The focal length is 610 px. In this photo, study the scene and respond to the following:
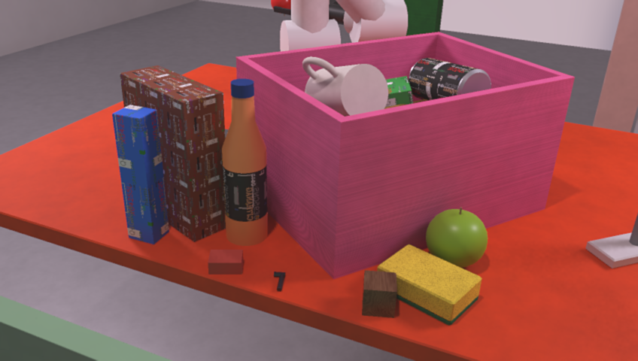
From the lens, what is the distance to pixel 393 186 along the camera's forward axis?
778mm

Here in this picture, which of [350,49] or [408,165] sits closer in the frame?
[408,165]

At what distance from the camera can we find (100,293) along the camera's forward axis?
6.164ft

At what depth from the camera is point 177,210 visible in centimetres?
86.7

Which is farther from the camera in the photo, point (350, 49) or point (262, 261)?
point (350, 49)

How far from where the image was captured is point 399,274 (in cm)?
74.9

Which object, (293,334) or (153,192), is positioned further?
(293,334)

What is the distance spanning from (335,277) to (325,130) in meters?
0.20

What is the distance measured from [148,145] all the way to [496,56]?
1.853 ft

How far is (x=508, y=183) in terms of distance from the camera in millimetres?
900

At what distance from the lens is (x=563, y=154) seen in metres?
1.17

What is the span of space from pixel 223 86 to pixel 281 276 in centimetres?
80.8

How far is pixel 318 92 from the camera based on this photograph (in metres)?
0.84

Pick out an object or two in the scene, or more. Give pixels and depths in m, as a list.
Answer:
- hex key (281, 280): 0.778 m
- box (185, 145): 0.795 m
- can (445, 80): 0.888 m
- bottle (244, 170): 0.803 m

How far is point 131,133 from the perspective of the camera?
782mm

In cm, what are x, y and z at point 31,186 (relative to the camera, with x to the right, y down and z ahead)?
(-47.4, 0.9, 99.8)

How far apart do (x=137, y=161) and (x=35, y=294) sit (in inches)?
51.09

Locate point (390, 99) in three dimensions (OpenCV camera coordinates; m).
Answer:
(0.106, -0.120, 0.899)
